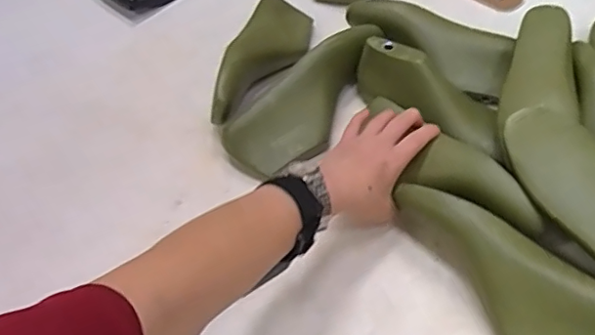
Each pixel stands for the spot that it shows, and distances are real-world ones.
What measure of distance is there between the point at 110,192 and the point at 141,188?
3.6 cm

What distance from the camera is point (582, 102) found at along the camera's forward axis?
0.569 m

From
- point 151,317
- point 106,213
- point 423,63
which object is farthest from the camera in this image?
point 106,213

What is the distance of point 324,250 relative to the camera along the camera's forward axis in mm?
592

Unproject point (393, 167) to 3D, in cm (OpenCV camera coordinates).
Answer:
(9.4, 0.0, 54.5)

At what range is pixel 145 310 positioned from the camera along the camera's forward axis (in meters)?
0.342

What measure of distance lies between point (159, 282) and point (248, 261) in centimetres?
7.8

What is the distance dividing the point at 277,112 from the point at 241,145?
2.19 inches

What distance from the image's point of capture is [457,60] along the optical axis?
682 millimetres

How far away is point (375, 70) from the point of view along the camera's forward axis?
67.0 cm

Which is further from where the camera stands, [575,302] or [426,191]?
[426,191]

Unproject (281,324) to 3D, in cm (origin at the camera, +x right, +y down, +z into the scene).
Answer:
(-1.4, 14.9, 54.7)

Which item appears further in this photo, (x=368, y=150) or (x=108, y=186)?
(x=108, y=186)

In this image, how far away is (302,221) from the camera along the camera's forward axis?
46.0 cm

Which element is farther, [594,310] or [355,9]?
[355,9]

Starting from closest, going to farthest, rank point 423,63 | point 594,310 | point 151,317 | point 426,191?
1. point 151,317
2. point 594,310
3. point 426,191
4. point 423,63

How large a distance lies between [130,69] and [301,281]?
0.435 meters

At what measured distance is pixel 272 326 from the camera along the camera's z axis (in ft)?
1.798

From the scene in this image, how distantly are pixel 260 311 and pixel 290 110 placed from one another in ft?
0.744

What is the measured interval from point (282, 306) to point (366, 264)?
9.4cm

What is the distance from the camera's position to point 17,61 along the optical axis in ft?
2.818

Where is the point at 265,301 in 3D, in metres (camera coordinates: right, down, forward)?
(-0.030, 0.131, 0.564)

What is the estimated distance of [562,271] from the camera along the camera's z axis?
1.538ft
